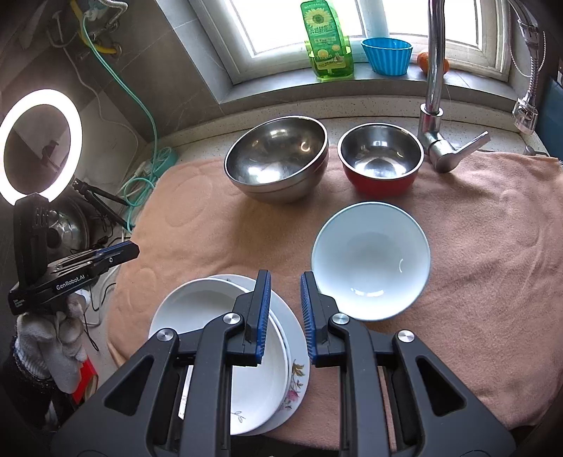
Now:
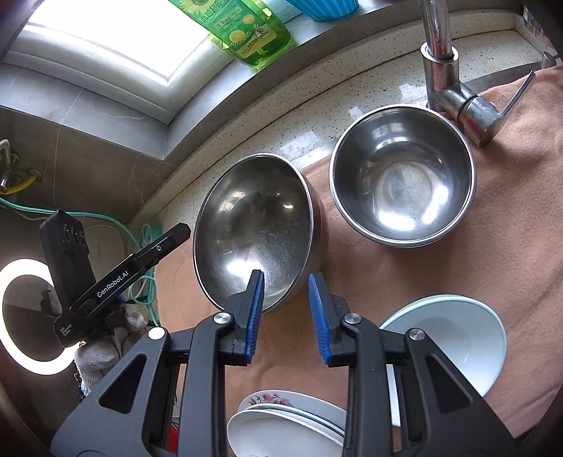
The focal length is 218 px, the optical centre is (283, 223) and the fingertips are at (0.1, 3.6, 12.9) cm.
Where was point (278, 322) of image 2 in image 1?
[257, 227]
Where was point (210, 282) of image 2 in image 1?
[234, 168]
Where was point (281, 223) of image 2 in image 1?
[297, 158]
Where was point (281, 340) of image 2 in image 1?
[252, 242]
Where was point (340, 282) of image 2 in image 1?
[317, 210]
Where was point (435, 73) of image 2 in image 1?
[424, 120]
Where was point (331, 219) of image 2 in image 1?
[327, 175]
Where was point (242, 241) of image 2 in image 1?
[266, 159]
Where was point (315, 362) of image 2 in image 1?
[273, 264]
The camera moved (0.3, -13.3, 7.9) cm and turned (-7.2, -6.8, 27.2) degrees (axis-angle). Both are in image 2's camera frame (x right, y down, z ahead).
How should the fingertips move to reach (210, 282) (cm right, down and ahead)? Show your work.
Same point in image 1: (234, 168)
Lens distortion: small
Without the rotation = (234, 168) rotated by (7.2, 6.8, -27.2) degrees = (232, 164)
Parallax in y = 164 - 282 = -118 px
Pixels from centre = 164 - 223 = -59 px
Depth = (focal length * move down - pixels from centre * move ahead) / parallax = (218 * (-13.3) - (-59) * 7.9) / (-118) = (-2899.4 - (-466.1)) / (-118) = -2433.3 / (-118) = 20.6 cm
Right of the camera ≈ -7.3 cm
Down from the camera ≈ 6.0 cm
From the fingertips = (right, down, depth) - fingertips = (-7.3, 6.0, 20.6) - (0.1, 3.6, 12.9) = (-7.4, 2.4, 7.7) cm
Is that point where the fingertips would close? no
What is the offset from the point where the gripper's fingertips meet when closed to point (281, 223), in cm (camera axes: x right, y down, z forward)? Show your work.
Same point in image 1: (297, 158)
Lens distortion: small
Without the rotation = (297, 158) rotated by (7.2, 6.8, -27.2) degrees = (284, 122)
Parallax in y = 122 - 223 = -101 px
Pixels from centre = 122 - 223 = -101 px
Depth = (focal length * move down - pixels from centre * move ahead) / parallax = (218 * (-13.3) - (-101) * 7.9) / (-101) = (-2899.4 - (-797.9)) / (-101) = -2101.5 / (-101) = 20.8 cm
Right of the camera = (x - centre x) * depth / focal length = (281 - 283) * 20.8 / 218 = -0.2 cm
Down from the camera = (y - centre y) * depth / focal length = (223 - 223) * 20.8 / 218 = 0.0 cm
From the fingertips = (right, down, depth) - fingertips = (-0.2, 0.0, 20.8) - (0.1, 3.6, 12.9) = (-0.3, -3.6, 7.9) cm
Is that point where the fingertips would close? no
